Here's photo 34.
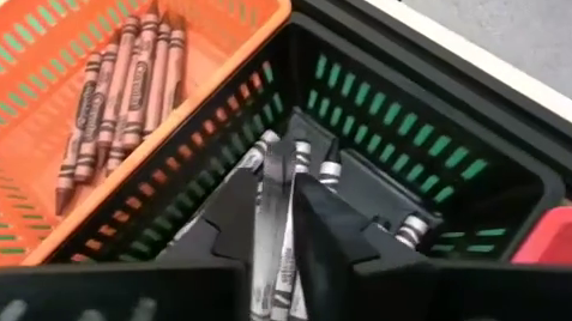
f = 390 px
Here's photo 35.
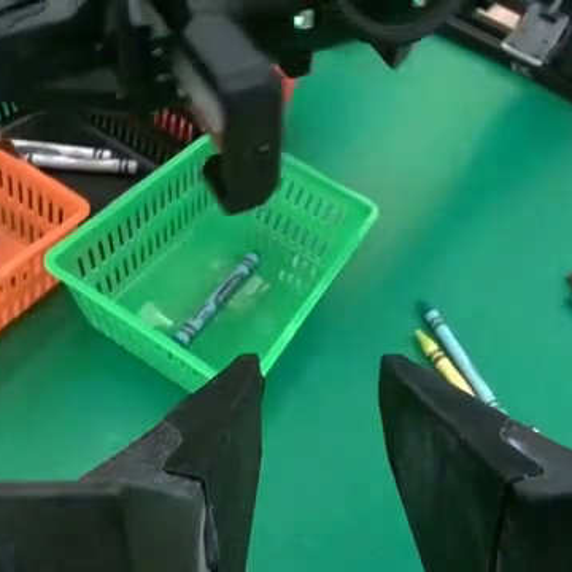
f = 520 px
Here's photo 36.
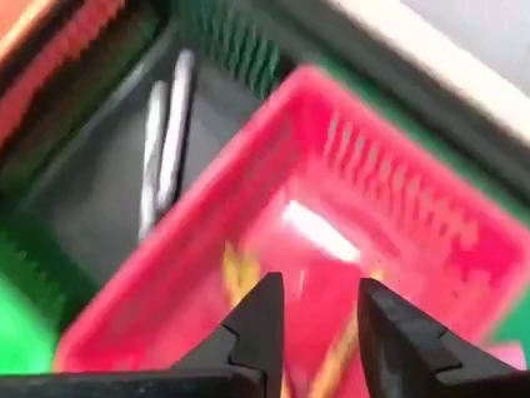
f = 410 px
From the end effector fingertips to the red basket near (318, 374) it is 9.0 cm.
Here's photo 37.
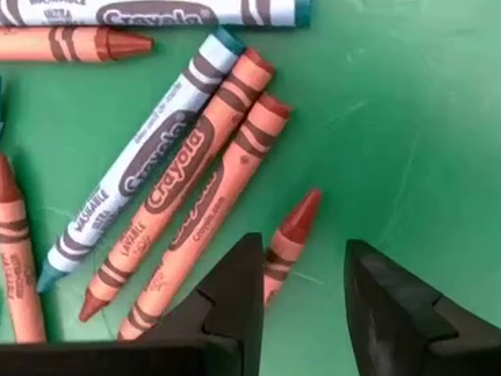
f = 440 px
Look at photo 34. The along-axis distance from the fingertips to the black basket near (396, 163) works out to 5.9 cm.
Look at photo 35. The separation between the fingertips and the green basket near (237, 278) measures 20.5 cm.
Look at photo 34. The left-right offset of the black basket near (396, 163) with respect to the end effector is 5.9 cm to the right.
